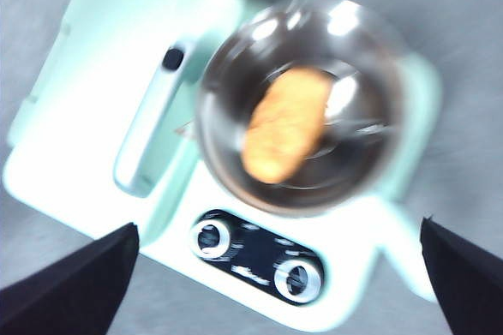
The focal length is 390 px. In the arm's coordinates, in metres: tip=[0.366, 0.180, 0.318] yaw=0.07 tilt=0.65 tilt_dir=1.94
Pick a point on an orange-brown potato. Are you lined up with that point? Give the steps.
Orange-brown potato: pixel (284, 122)
Spot straight below the gripper: (334, 236)
Error right in the image ≈ -0.027 m
Error up in the image ≈ 0.079 m
Image right, in the arm's axes = (cos(yaw), sin(yaw)) = (cos(0.07), sin(0.07)) = (0.998, 0.070)
Image up, in the arm's axes = (-sin(yaw), cos(yaw)) = (-0.070, 0.998)
Move = error right × image right + error up × image up = -0.027 × (0.998, 0.070) + 0.079 × (-0.070, 0.998) = (-0.032, 0.077) m
Target = tip + move = (0.366, 0.180) + (-0.032, 0.077) = (0.334, 0.257) m
Length of the move = √((-0.032)² + 0.077²) = 0.083 m
Lined up (within 0.02 m)? 0.083 ≥ 0.02, so no
